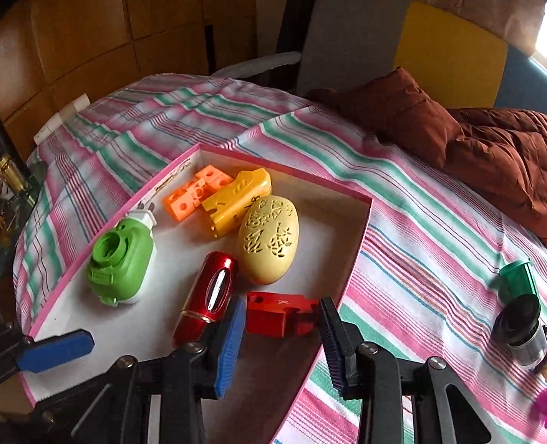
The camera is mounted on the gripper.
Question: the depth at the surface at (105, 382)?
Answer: 4.8 centimetres

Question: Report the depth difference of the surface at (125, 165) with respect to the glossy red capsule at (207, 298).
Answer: 14.6 centimetres

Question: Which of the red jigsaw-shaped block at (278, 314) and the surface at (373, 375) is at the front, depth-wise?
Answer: the surface at (373, 375)

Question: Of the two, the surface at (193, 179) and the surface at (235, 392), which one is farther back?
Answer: the surface at (193, 179)

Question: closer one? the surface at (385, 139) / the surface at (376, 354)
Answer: the surface at (376, 354)

